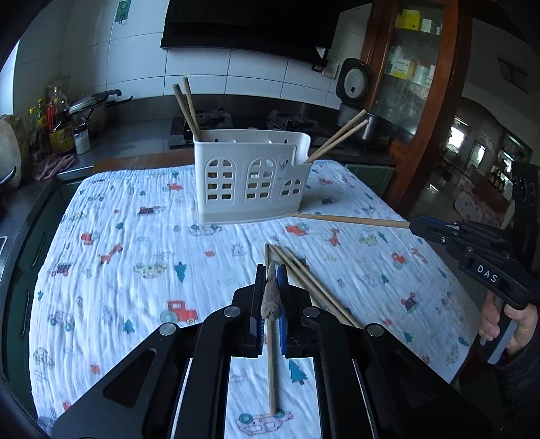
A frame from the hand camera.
Operator: Judge whether the white plastic utensil holder at pixel [251, 179] lies more than 20 cm away from the camera. Yes or no?
Robot: yes
Operator: The spot at pixel [362, 290] — depth, in cm?
Robot: 28.0 cm
Operator: Less than 13 cm between the lens and the patterned cloth at pixel [135, 270]? Yes or no?
Robot: no
Operator: Is the spot at pixel [249, 177] nearer the camera than the wooden cabinet at pixel [411, 68], or is it the reverse?
Robot: the spot at pixel [249, 177]
Operator: Tell me how far it is between the wooden cabinet at pixel [411, 68] and the white plastic utensil holder at pixel [251, 179]. (Unit: cm)
Robot: 128.6 cm
Operator: Estimate the distance that separates the patterned cloth at pixel [135, 270] and the spot at pixel [312, 345]. (Unit: cm)
Robot: 26.9 cm
